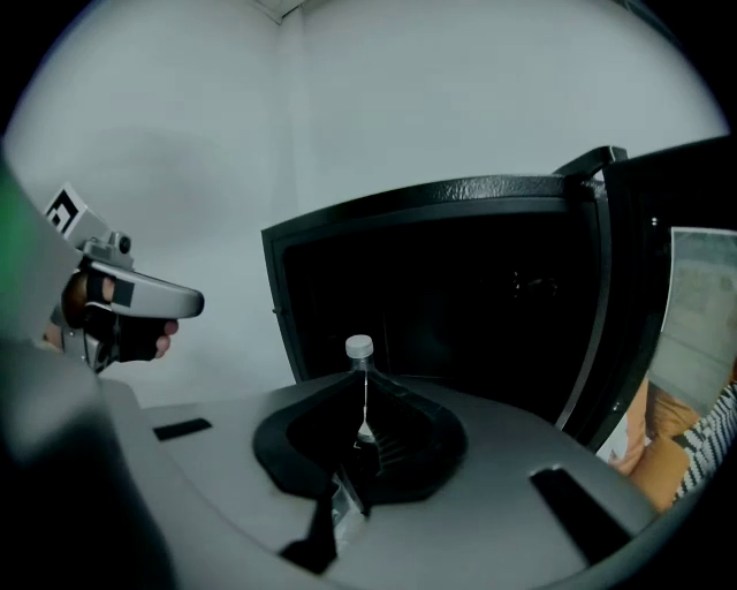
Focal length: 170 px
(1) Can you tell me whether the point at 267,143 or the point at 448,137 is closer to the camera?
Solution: the point at 448,137
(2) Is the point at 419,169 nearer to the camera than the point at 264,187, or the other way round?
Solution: the point at 419,169
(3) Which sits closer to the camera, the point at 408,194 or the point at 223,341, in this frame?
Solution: the point at 408,194
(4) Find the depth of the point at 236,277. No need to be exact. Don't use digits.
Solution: forty-six centimetres
